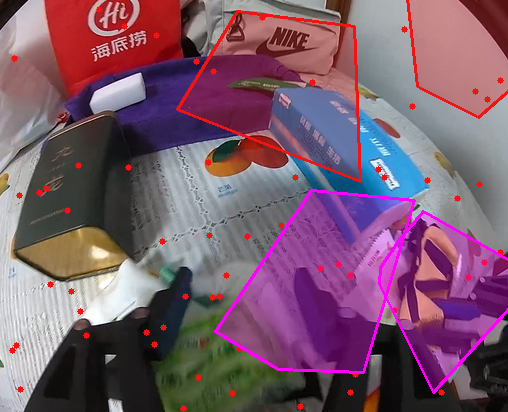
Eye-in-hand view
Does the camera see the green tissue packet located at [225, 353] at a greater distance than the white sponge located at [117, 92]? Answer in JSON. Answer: {"result": false}
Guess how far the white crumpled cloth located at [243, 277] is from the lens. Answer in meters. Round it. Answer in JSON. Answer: {"result_m": 0.14}
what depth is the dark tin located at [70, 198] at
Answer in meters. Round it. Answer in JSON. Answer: {"result_m": 0.09}
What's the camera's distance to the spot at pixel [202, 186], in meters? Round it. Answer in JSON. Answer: {"result_m": 0.18}
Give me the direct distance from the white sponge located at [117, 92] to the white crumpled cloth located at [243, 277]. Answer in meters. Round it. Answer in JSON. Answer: {"result_m": 0.28}
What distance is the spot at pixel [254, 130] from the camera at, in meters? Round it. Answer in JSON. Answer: {"result_m": 0.23}
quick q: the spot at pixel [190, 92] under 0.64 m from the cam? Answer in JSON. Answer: {"result": true}
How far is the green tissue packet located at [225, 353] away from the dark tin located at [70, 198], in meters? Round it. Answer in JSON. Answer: {"result_m": 0.13}
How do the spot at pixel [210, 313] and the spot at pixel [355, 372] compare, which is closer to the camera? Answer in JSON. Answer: {"result": "spot at pixel [355, 372]"}
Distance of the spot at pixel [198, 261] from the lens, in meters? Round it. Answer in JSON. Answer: {"result_m": 0.14}
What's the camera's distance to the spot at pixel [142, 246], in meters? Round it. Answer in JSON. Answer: {"result_m": 0.14}
